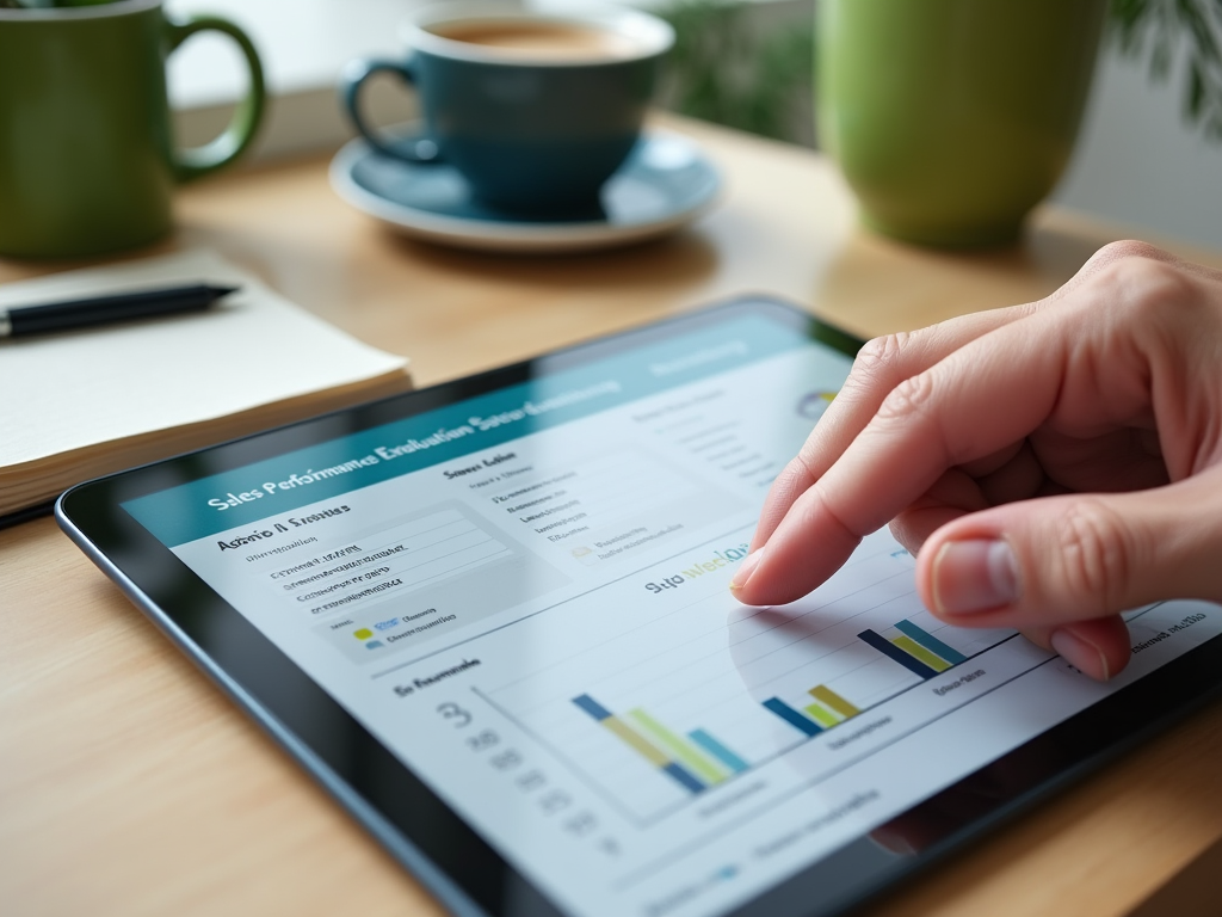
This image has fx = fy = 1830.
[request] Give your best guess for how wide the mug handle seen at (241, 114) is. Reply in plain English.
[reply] It's about 4cm across.
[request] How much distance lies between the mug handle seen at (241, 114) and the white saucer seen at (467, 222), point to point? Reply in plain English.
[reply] Roughly 11cm.
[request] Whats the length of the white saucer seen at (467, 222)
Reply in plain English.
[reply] 15cm end to end.
